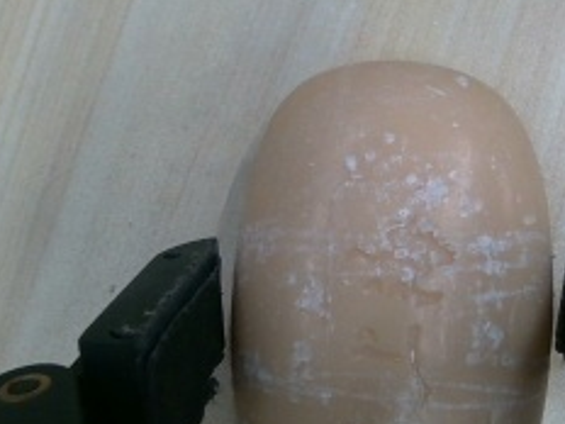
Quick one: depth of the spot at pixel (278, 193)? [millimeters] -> 82 mm.
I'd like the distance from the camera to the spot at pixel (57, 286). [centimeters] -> 12.1 cm.
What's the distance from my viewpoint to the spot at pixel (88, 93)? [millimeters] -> 124 mm.
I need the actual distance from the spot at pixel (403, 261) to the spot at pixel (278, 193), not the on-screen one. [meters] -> 0.022 m.
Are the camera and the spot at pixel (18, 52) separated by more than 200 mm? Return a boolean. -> False
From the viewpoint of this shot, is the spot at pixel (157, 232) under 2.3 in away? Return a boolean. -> False
